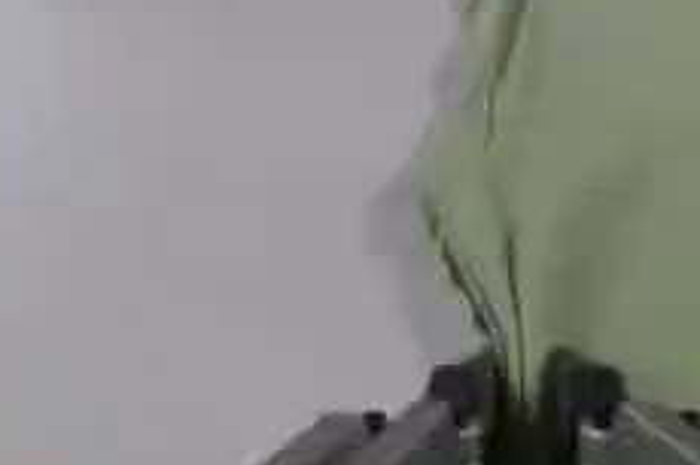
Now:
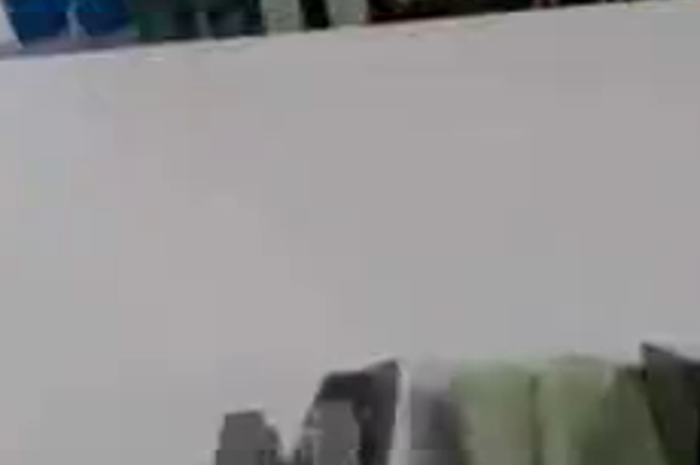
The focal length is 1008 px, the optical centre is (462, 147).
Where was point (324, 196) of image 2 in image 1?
out of view
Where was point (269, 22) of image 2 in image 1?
out of view
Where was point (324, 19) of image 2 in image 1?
out of view
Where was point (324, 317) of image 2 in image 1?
out of view
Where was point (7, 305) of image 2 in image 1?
out of view
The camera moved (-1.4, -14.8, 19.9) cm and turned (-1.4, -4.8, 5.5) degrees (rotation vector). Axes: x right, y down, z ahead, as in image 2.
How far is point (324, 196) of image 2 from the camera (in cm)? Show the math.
In image 1: out of view, so can't triangulate
Depth by eye ≈ 31.1 cm
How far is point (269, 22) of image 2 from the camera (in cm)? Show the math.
In image 1: out of view, so can't triangulate
Depth by eye ≈ 114.9 cm
